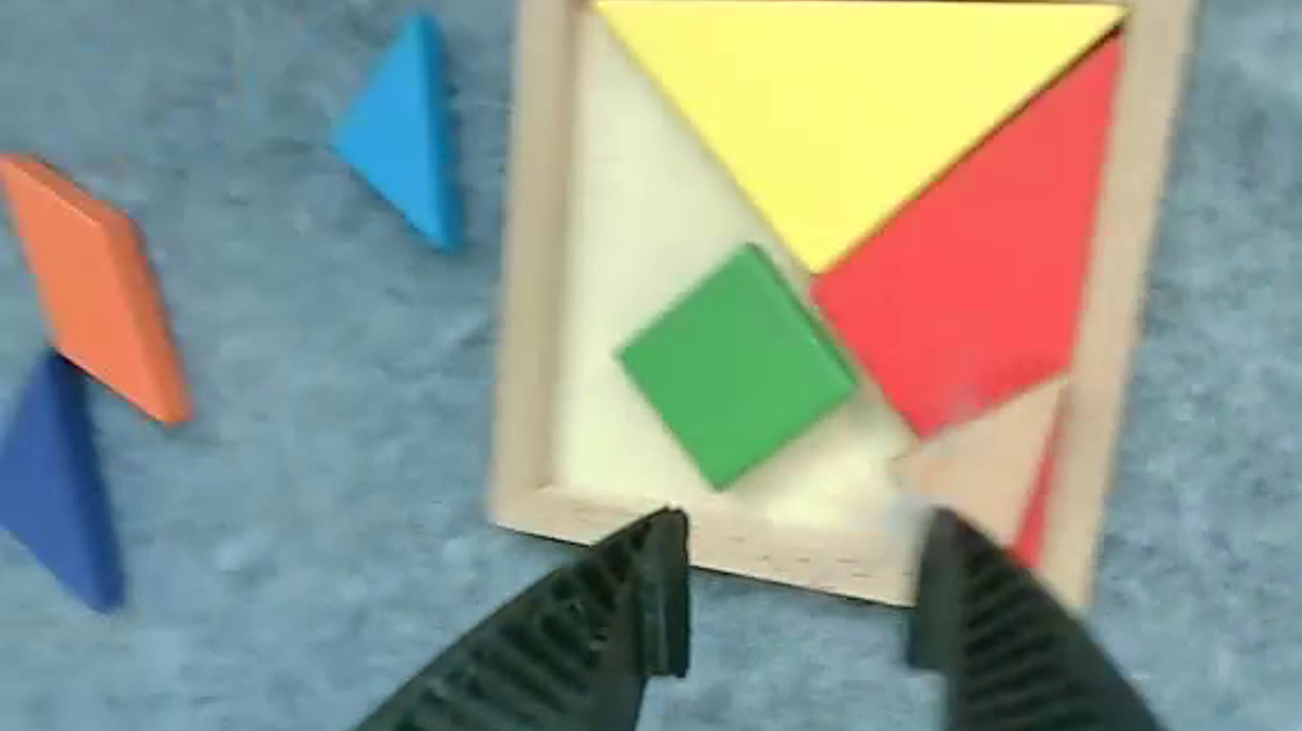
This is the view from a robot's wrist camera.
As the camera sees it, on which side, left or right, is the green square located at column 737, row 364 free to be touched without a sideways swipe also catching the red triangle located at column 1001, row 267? left
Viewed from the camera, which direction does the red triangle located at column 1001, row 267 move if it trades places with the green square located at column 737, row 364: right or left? left
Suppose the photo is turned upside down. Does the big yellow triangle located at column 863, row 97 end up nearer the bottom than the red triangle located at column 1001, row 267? yes
